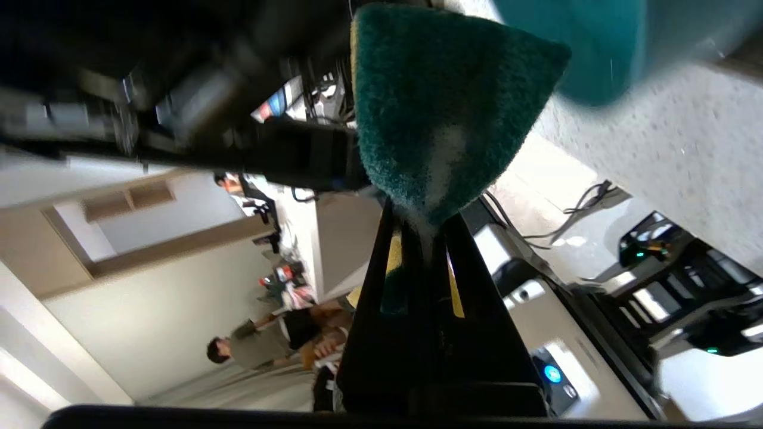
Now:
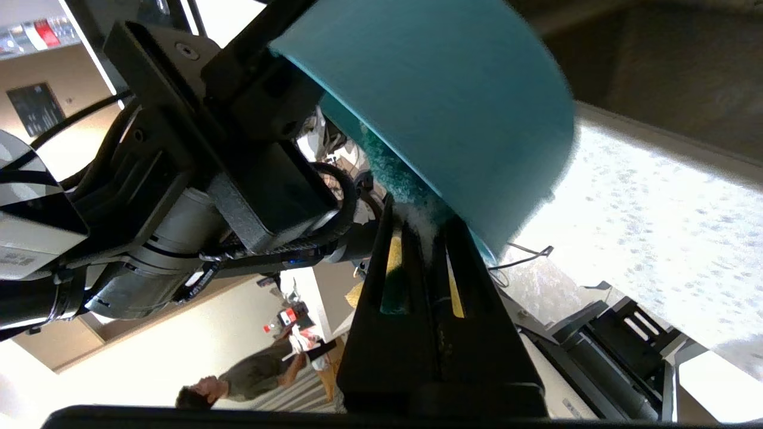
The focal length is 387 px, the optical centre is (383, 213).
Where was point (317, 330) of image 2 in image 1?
[311, 291]
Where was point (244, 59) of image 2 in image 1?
moved
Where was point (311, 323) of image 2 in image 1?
[306, 283]
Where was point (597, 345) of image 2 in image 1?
[606, 307]
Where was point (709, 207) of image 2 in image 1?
out of view
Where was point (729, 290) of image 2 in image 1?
out of view
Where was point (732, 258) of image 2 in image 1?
out of view
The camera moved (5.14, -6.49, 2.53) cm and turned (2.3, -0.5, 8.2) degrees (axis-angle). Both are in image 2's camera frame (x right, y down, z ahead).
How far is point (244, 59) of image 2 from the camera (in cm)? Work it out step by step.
Same point in image 1: it moved, so can't triangulate
Estimated depth ≈ 14.3 cm
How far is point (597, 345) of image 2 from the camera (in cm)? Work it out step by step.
Same point in image 1: (606, 307)
Lens distortion: small
Corrected for the turn = (606, 307) rotated by (-2.3, 0.5, -8.2) degrees = (625, 290)
Shift in y = 290 - 345 = -55 px
Pixels from centre = 290 - 213 = 77 px
Depth = (focal length · move down - pixels from centre · move ahead) / shift = (387 · (-6.49) - 77 · 2.53) / (-55) = (-2511.63 - 194.81) / (-55) = -2706.44 / (-55) = 49.2 cm
